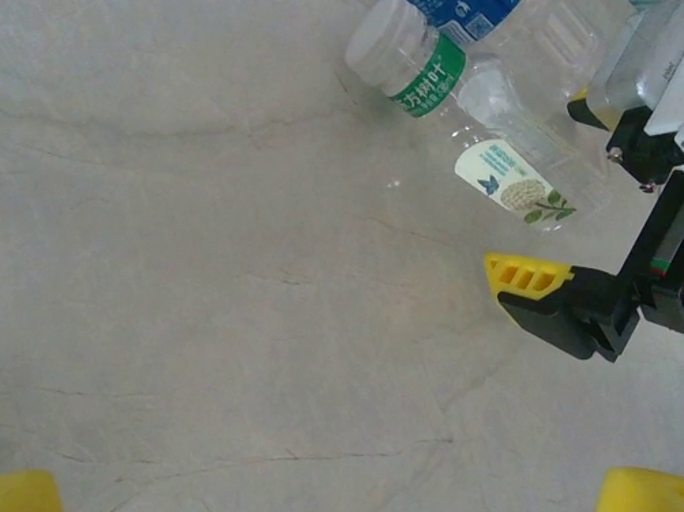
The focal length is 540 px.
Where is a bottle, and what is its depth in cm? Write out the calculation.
Pixel: (499, 150)
Edges: (372, 9), (572, 215)
Apparent size = √((572 - 372)² + (215 - 9)²) = 287 px
True size ≈ 16.0 cm
Depth = focal length × true size / apparent size = 540 × 16.0 / 287 = 30.1 cm
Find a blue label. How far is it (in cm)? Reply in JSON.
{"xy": [465, 2], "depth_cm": 28.8}
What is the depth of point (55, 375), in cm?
19.4
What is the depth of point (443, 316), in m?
0.300
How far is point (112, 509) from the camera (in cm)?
19.7
